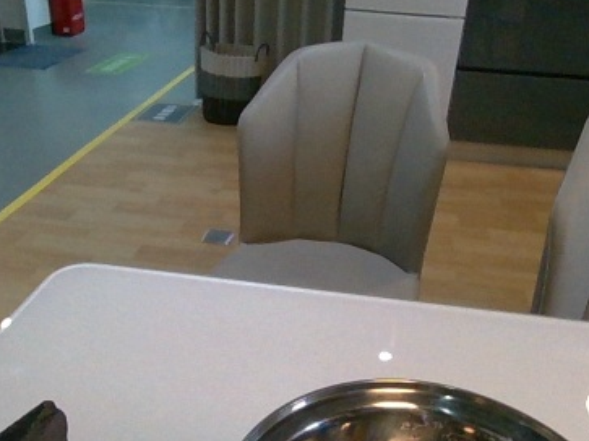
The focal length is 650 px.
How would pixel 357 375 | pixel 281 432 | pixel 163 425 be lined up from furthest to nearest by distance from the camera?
pixel 357 375, pixel 163 425, pixel 281 432

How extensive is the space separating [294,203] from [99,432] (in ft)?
3.489

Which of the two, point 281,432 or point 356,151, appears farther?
point 356,151

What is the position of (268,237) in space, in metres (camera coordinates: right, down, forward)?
(-0.065, 0.044, 1.602)

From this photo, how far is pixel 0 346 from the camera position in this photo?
694 mm

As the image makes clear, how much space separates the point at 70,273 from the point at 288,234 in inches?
32.70

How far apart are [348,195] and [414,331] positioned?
0.840 metres

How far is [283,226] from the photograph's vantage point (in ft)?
5.280

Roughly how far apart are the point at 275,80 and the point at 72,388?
1027 millimetres

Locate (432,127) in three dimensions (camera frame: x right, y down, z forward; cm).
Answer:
(28.5, -19.0, 138.7)

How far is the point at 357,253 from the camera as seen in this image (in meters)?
1.559

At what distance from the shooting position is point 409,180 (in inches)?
56.81

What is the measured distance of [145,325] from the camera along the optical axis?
2.440 ft

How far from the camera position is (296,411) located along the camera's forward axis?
41.1 cm

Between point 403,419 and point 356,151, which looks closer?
point 403,419

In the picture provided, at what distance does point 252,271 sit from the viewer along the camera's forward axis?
57.90 inches

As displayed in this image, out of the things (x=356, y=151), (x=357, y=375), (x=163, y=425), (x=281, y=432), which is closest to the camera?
(x=281, y=432)

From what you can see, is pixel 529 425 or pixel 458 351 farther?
pixel 458 351

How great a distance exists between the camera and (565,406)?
2.150 feet

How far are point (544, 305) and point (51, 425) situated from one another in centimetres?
114.8

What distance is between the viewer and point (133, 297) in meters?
0.796

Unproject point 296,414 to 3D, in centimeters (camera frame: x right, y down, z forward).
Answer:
(0.1, 12.6, 41.0)

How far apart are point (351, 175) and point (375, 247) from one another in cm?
17.9
